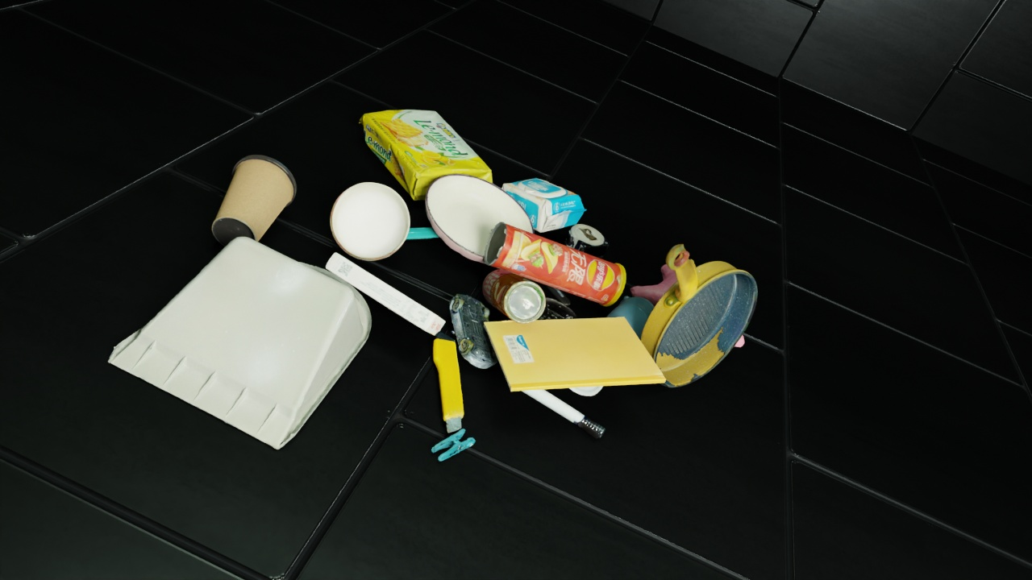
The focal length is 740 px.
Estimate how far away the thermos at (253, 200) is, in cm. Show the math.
Edges: (259, 155), (224, 245)
Actual size parallel to the image plane: about 13.6 cm
Apparent size = sqrt((259 - 224)^2 + (245 - 155)^2) = 97 px
Depth = focal length * actual size / apparent size = 740 * 13.6 / 97 = 103.8 cm
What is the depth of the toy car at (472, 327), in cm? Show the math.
Edges: (466, 294), (477, 368)
Actual size parallel to the image plane: about 10.1 cm
Apparent size = sqrt((477 - 466)^2 + (368 - 294)^2) = 75 px
Depth = focal length * actual size / apparent size = 740 * 10.1 / 75 = 99.7 cm
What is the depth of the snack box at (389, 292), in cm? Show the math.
Edges: (328, 259), (441, 329)
Actual size parallel to the image plane: about 17.5 cm
Apparent size = sqrt((441 - 328)^2 + (329 - 259)^2) = 133 px
Depth = focal length * actual size / apparent size = 740 * 17.5 / 133 = 97.4 cm
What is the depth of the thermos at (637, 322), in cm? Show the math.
Edges: (638, 297), (587, 396)
Actual size parallel to the image plane: about 16.1 cm
Apparent size = sqrt((638 - 587)^2 + (396 - 297)^2) = 111 px
Depth = focal length * actual size / apparent size = 740 * 16.1 / 111 = 107.3 cm
